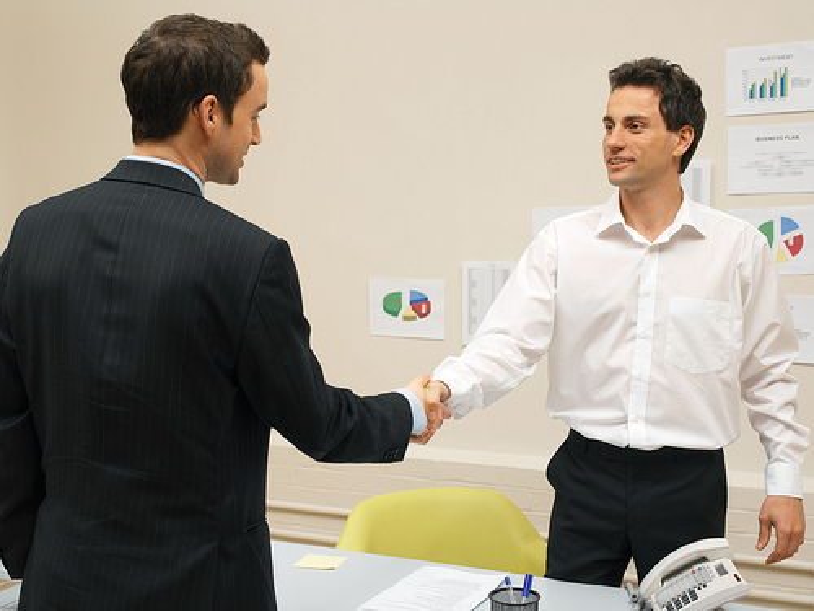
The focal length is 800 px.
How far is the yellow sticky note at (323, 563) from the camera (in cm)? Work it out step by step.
Edges: (293, 566), (346, 557)
Actual size across the line of sight ≈ 13.4 cm
Size in the image = √((346 − 293)² + (566 − 557)²) = 54 px
Depth = focal length × actual size ÷ size in the image = 800 × 13.4 ÷ 54 = 198.5 cm
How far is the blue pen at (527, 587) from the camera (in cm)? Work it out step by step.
Edges: (529, 573), (525, 600)
Actual size across the line of sight ≈ 5.3 cm
Size in the image = √((529 − 525)² + (600 − 573)²) = 27 px
Depth = focal length × actual size ÷ size in the image = 800 × 5.3 ÷ 27 = 157.0 cm
